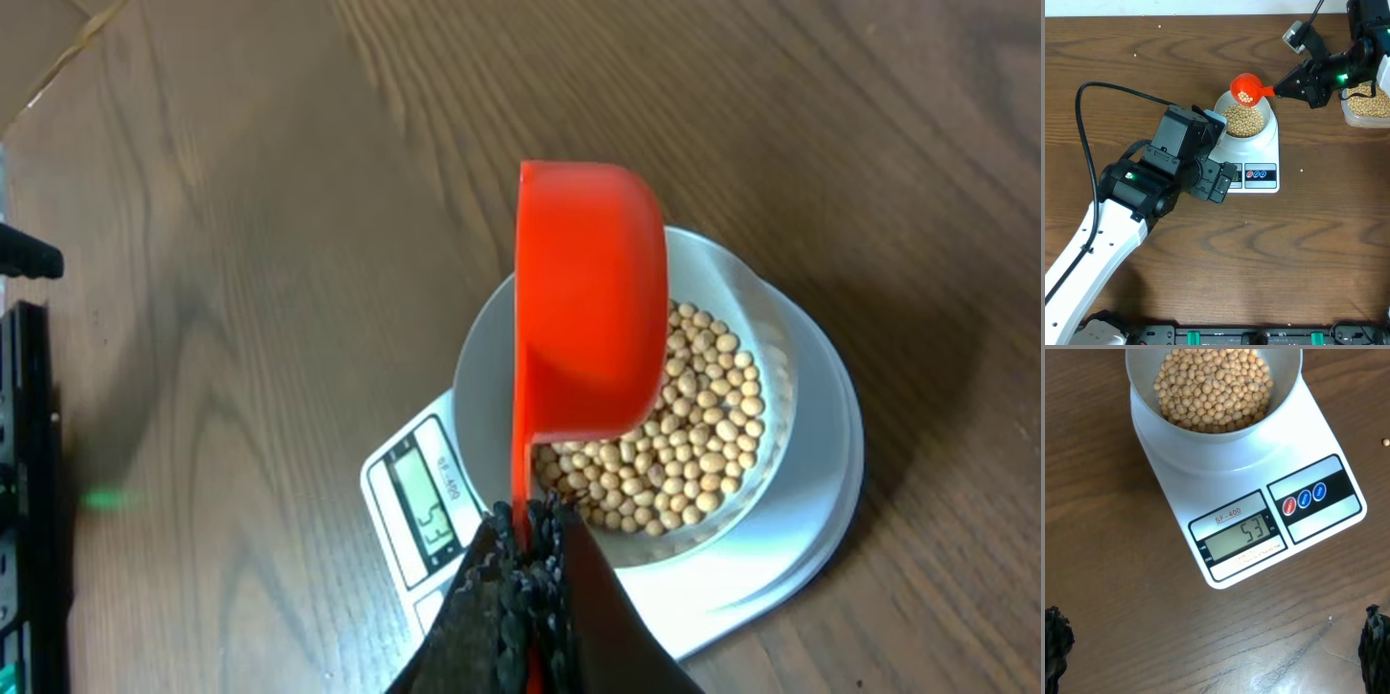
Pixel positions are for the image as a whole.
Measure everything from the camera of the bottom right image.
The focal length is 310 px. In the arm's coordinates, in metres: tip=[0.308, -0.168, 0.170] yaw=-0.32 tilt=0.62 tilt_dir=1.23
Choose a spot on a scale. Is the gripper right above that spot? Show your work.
Scale: at (1187, 493)
Spot straight below the gripper: (1214, 593)
Offset right in the image ≈ -0.023 m
Offset up in the image ≈ 0.083 m
Image right, in the arm's axes = (cos(yaw), sin(yaw)) = (cos(-0.32), sin(-0.32)) = (0.949, -0.315)
Image up, in the arm's axes = (-sin(yaw), cos(yaw)) = (0.315, 0.949)
Move = offset right · image right + offset up · image up = -0.023 · (0.949, -0.315) + 0.083 · (0.315, 0.949) = (0.004, 0.086) m
New position = tip + move = (0.308, -0.168) + (0.004, 0.086) = (0.312, -0.082) m
Distance to move = √(0.004² + 0.086²) = 0.086 m
Lined up (within 0.02 m)? 0.086 ≥ 0.02, so no
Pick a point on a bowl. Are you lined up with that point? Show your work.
Bowl: at (1287, 372)
Spot straight below the gripper: (1214, 593)
Offset right in the image ≈ 0.051 m
Offset up in the image ≈ 0.163 m
Image right, in the arm's axes = (cos(yaw), sin(yaw)) = (cos(-0.32), sin(-0.32)) = (0.949, -0.315)
Image up, in the arm's axes = (-sin(yaw), cos(yaw)) = (0.315, 0.949)
Move = offset right · image right + offset up · image up = 0.051 · (0.949, -0.315) + 0.163 · (0.315, 0.949) = (0.100, 0.139) m
New position = tip + move = (0.308, -0.168) + (0.100, 0.139) = (0.408, -0.029) m
Distance to move = √(0.100² + 0.139²) = 0.171 m
Lined up (within 0.02 m)? 0.171 ≥ 0.02, so no
